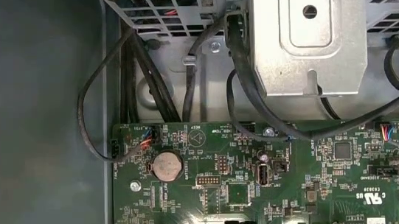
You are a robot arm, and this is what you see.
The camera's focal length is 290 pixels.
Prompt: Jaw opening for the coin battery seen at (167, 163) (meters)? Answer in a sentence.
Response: The estimated width of the coin battery seen at (167, 163) is 0.021 m.

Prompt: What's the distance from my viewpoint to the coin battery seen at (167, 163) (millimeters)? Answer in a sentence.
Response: The distance from the camera to the coin battery seen at (167, 163) is 200 mm.

